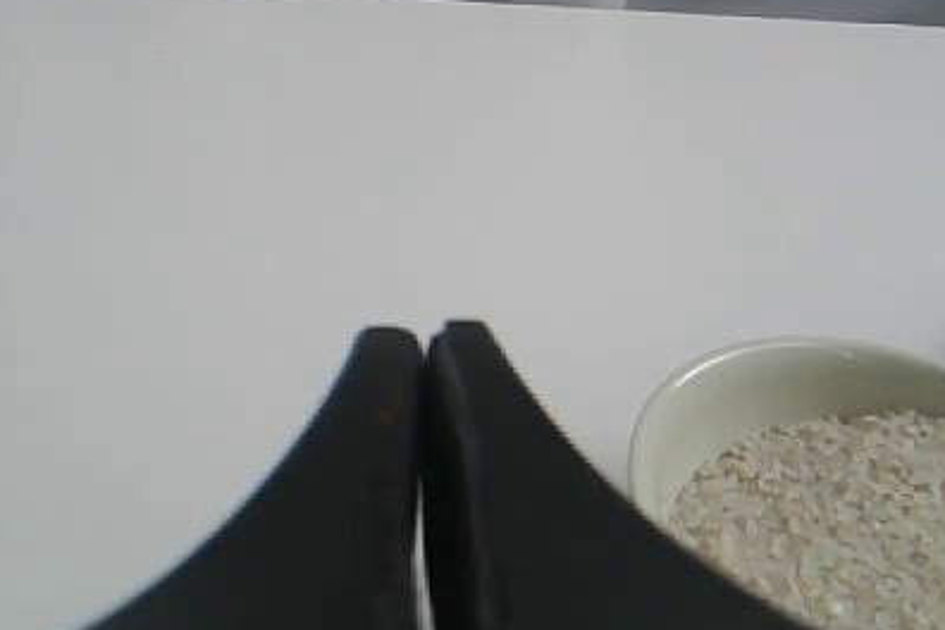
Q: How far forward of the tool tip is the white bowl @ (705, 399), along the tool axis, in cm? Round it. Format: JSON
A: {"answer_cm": 19}
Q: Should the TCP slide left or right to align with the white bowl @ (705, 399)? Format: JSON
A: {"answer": "right"}
